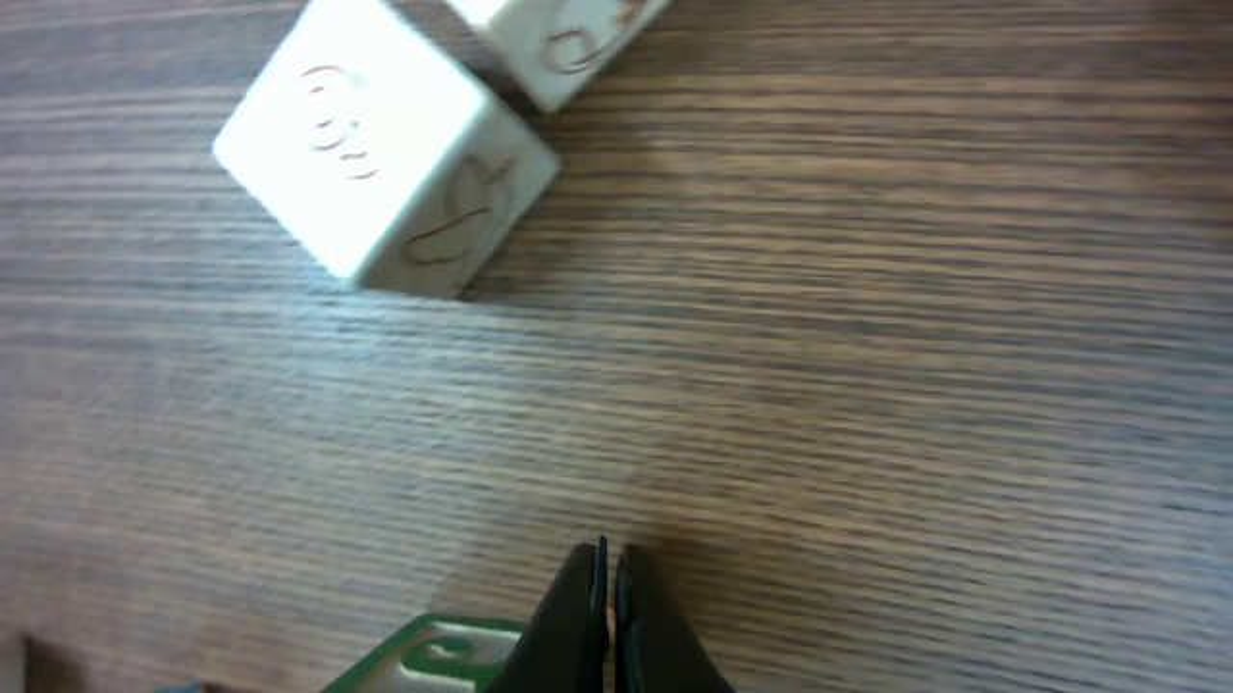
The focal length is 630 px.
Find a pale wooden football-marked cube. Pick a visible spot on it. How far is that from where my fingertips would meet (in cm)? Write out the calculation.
Where the fingertips would meet: at (609, 573), depth ≈ 9.5 cm
Pale wooden football-marked cube: at (374, 145), depth ≈ 8.1 cm
Ahead = object depth − fingertip depth = 8.1 − 9.5 = -1.4 cm
Right of the fingertips ≈ -3.1 cm
Down from the fingertips ≈ -6.1 cm
Total distance = √(ahead² + right² + down²) = √((-1.4)² + (-3.1)² + (-6.1)²) = 7.0 cm
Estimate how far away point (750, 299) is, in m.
0.10
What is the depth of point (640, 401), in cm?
10.4
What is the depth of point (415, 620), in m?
0.11
